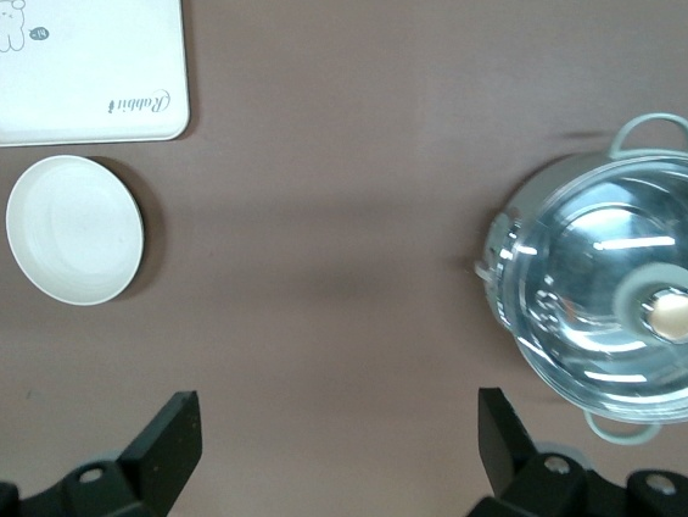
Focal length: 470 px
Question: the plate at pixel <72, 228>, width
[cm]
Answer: roughly 20.1 cm

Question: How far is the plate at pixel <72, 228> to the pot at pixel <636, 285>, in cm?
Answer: roughly 67.8 cm

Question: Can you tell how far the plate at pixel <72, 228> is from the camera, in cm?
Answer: roughly 64.1 cm

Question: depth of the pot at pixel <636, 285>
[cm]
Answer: roughly 38.2 cm

